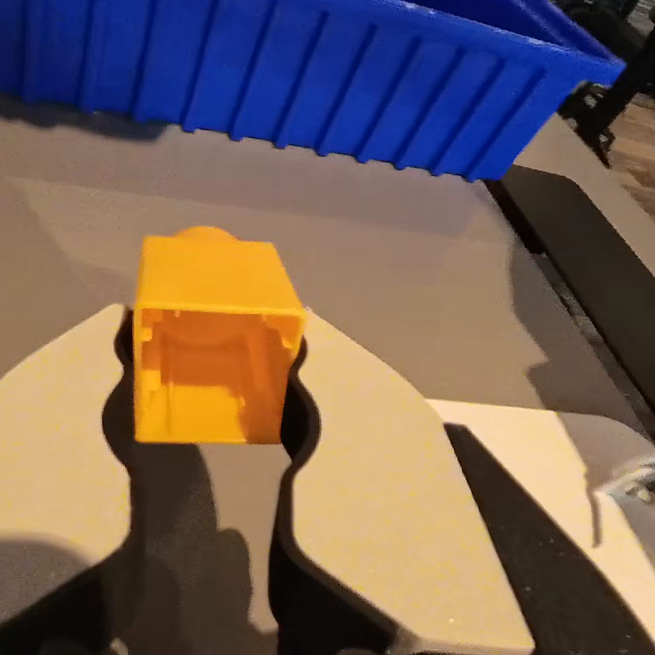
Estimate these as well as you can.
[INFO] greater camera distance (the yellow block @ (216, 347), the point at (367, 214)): The point at (367, 214).
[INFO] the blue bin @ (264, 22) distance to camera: 32.4 centimeters.
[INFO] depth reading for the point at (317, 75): 36.2 centimeters.
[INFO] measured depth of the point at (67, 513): 6.9 centimeters.
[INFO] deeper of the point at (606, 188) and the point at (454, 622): The point at (606, 188).
